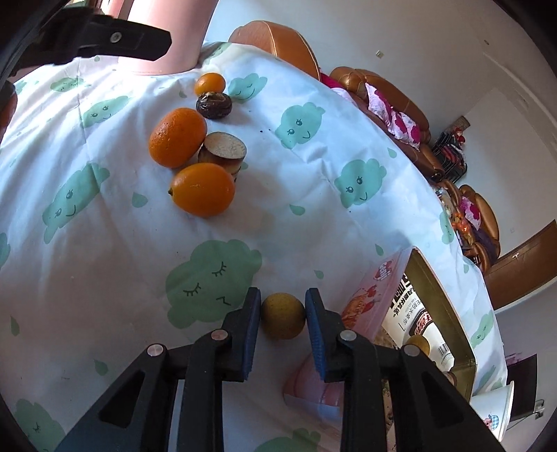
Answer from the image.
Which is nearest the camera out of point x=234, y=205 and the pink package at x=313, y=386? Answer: the pink package at x=313, y=386
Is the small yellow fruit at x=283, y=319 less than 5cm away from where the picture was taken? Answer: no
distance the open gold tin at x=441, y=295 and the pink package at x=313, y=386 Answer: roughly 15.2cm
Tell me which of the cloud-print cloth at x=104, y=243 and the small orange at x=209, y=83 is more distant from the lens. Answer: the small orange
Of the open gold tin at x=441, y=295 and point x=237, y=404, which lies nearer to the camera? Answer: point x=237, y=404
